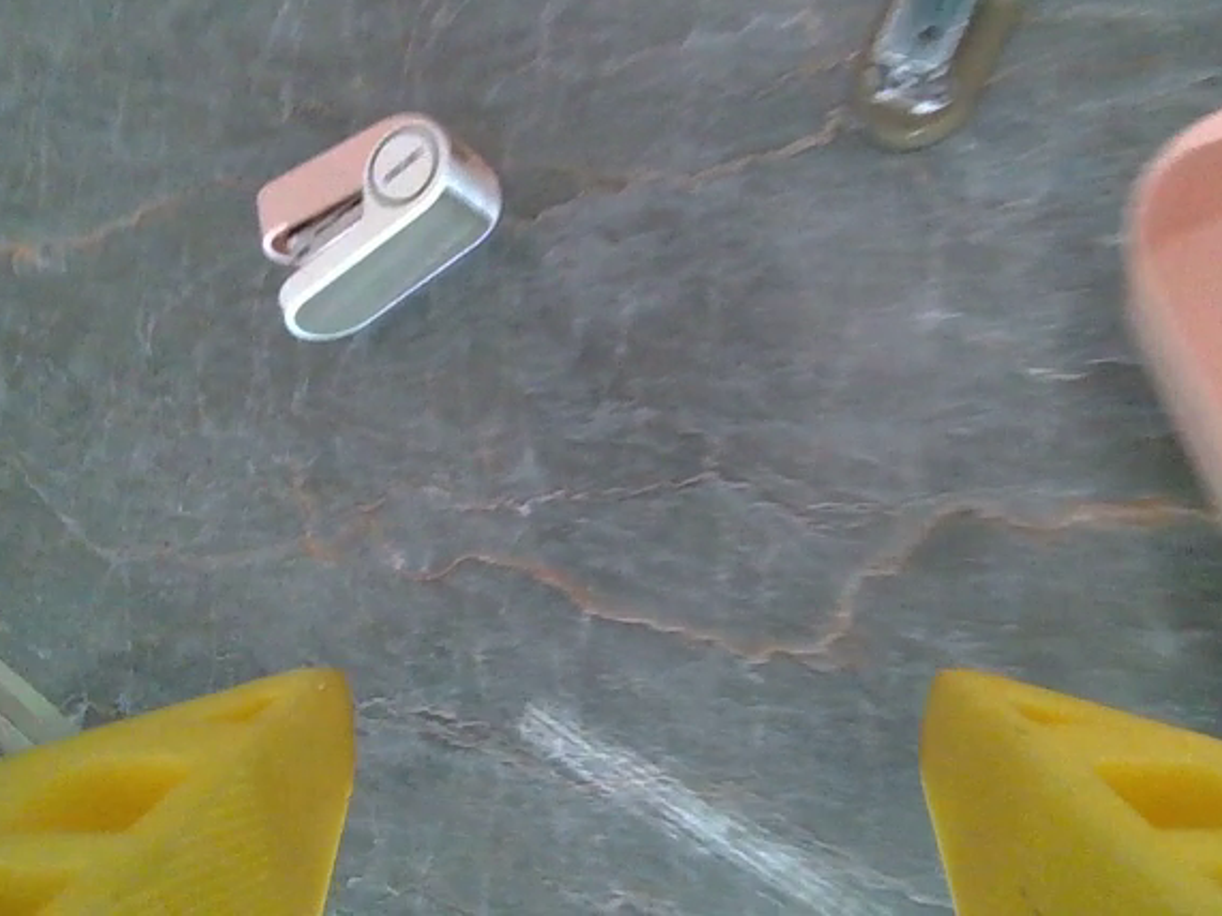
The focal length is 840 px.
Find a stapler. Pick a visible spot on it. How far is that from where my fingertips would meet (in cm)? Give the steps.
Where the fingertips would meet: at (639, 710), depth ≈ 9.3 cm
Stapler: at (367, 221), depth ≈ 21.0 cm
Ahead = object depth - fingertip depth = 21.0 - 9.3 = 11.7 cm
Right of the fingertips ≈ -6.8 cm
Down from the fingertips ≈ -7.9 cm
Distance = √(ahead² + right² + down²) = √(11.7² + (-6.8)² + (-7.9)²) = 15.7 cm
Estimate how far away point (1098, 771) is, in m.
0.069
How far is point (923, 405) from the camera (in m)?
0.184
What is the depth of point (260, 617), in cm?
23.7
